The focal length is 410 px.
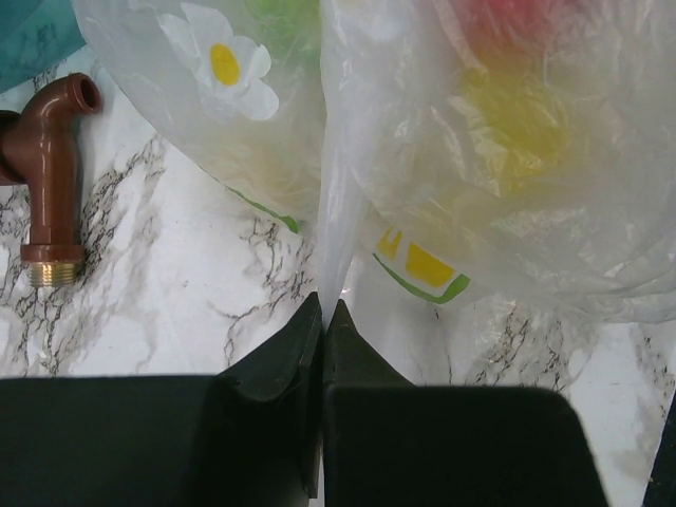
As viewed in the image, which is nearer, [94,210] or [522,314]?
[522,314]

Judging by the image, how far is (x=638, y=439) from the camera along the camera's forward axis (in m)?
0.19

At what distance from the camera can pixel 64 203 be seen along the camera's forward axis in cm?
21.0

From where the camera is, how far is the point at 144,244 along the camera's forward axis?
8.67 inches

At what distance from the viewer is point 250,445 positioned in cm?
4.8

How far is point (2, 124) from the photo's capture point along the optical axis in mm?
200

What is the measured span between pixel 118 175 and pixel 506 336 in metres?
0.22

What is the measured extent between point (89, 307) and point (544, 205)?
0.23m

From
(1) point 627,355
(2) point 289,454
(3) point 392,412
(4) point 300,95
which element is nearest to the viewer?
(3) point 392,412

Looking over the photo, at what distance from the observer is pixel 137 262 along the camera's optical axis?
0.22 metres

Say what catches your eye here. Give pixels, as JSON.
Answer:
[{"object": "film", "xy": [336, 227]}]

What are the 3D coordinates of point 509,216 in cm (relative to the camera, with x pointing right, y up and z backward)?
(5.6, 1.4, -13.8)

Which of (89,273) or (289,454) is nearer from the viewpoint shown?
(289,454)

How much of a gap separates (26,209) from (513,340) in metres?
0.27

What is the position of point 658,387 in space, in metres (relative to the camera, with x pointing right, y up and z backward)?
(0.146, -0.059, -0.188)

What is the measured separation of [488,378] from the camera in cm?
19.8

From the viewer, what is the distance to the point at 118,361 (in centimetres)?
22.4

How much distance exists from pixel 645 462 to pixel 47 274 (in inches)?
11.88
